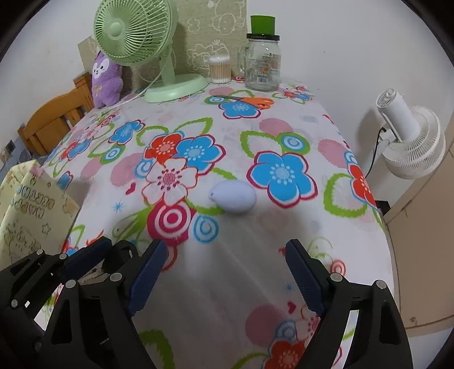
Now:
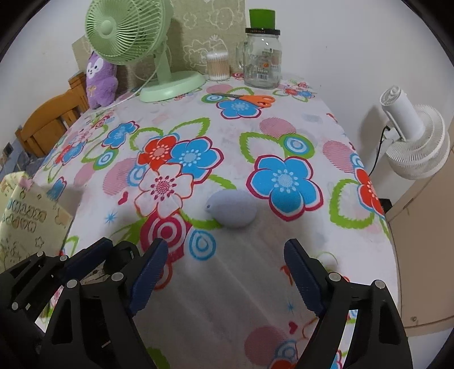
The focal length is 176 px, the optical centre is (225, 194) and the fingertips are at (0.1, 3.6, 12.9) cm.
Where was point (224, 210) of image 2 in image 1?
[226, 198]
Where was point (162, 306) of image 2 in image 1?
[166, 288]
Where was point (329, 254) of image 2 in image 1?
[324, 239]
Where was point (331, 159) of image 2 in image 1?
[326, 155]
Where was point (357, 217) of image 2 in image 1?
[350, 207]
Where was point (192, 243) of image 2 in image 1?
[197, 227]
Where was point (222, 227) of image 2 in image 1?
[224, 213]
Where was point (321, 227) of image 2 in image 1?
[316, 215]
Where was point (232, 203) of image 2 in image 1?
[233, 192]
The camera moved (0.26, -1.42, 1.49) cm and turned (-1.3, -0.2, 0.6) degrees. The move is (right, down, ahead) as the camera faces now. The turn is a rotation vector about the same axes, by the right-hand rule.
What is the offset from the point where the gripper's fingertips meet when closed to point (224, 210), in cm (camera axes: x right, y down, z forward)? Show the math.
Same point in image 1: (226, 198)
Lens distortion: small
With the camera's turn undone = (226, 198) rotated by (1.3, 0.2, -0.6) degrees = (227, 194)
Shift in y = 194 − 210 = -16 px
Pixels from centre = 194 − 194 = 0 px
Depth = (focal length × move down − pixels from centre × move ahead) / shift = (176 × (-1.42) − 0 × 1.49) / (-16) = (-249.92 − 0) / (-16) = -249.92 / (-16) = 15.6 cm
Right of the camera = (x − centre x) × depth / focal length = (224 − 225) × 15.6 / 176 = -0.1 cm
Down from the camera = (y − centre y) × depth / focal length = (210 − 194) × 15.6 / 176 = 1.4 cm
From the fingertips = (right, down, depth) − fingertips = (-0.1, 1.4, 15.6) − (0.1, 3.6, 12.9) = (-0.2, -2.2, 2.7) cm
Would closing now pinch that exact spot? no
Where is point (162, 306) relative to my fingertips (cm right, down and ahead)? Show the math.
Same point in image 1: (166, 288)
Lens distortion: too large to triangulate
Depth ≈ 11.3 cm
Right of the camera ≈ -5.0 cm
Down from the camera ≈ 8.9 cm
From the fingertips = (right, down, depth) − fingertips = (-5.0, 8.9, 11.3) − (0.1, 3.6, 12.9) = (-5.1, 5.3, -1.6) cm
Would closing now pinch that exact spot? no
